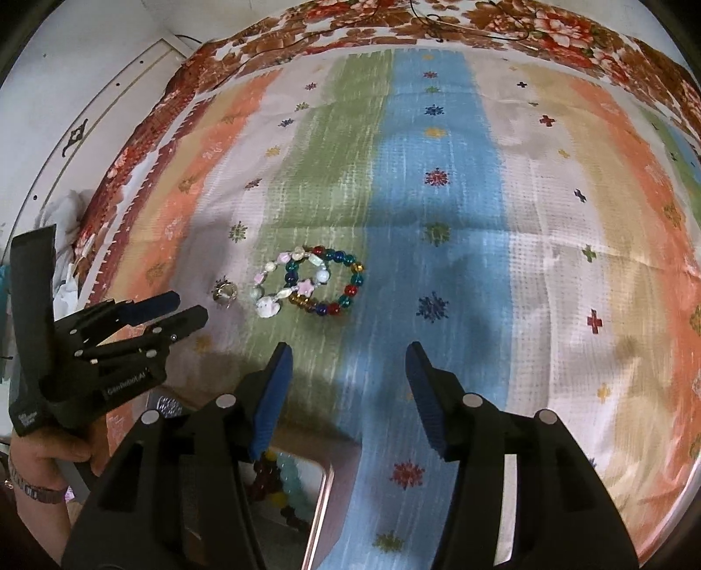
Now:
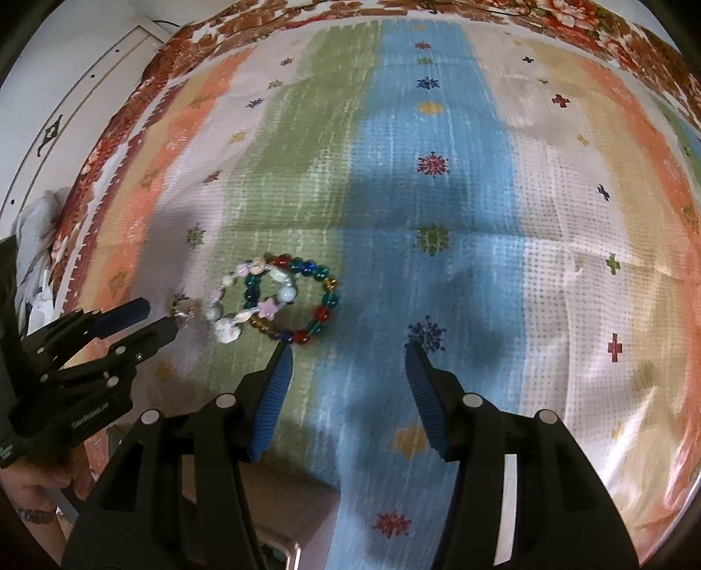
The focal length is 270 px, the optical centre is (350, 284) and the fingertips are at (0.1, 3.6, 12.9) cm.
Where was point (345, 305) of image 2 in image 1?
[369, 283]
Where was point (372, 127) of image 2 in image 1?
[389, 148]
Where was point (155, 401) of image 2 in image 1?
[190, 374]
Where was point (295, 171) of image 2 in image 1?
[327, 181]
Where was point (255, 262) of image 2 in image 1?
[296, 250]
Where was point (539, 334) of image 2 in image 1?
[523, 305]
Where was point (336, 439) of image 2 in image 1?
[360, 393]
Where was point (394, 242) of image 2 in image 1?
[407, 236]
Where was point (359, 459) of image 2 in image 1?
[380, 411]
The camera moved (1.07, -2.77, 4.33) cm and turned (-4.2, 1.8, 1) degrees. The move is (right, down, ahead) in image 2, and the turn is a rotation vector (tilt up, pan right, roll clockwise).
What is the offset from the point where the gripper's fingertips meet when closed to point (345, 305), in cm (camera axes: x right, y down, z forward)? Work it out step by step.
In image 1: (369, 283)
Lens distortion: small
Without the rotation = (369, 283) rotated by (4.2, -1.8, -1) degrees = (360, 263)
Shift in y = 263 - 305 = -42 px
Pixels from centre = 263 - 284 = -21 px
Depth = (focal length × move down - pixels from centre × move ahead) / shift = (270 × (-2.77) - (-21) × 4.33) / (-42) = (-747.9 - (-90.93)) / (-42) = -656.97 / (-42) = 15.6 cm
Right of the camera = (x - centre x) × depth / focal length = (345 - 350) × 15.6 / 270 = -0.3 cm
Down from the camera = (y - centre y) × depth / focal length = (305 - 284) × 15.6 / 270 = 1.2 cm
From the fingertips = (right, down, depth) - fingertips = (-0.3, 1.2, 15.6) - (0.1, 3.6, 12.9) = (-0.4, -2.4, 2.7) cm
Between the fingers? no
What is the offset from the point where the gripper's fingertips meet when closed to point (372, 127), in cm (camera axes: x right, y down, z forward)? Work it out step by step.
In image 1: (389, 148)
Lens distortion: too large to triangulate
Depth ≈ 19.0 cm
Right of the camera ≈ 1.8 cm
Down from the camera ≈ -12.6 cm
From the fingertips = (right, down, depth) - fingertips = (1.8, -12.6, 19.0) - (0.1, 3.6, 12.9) = (1.7, -16.2, 6.1) cm
Between the fingers? no
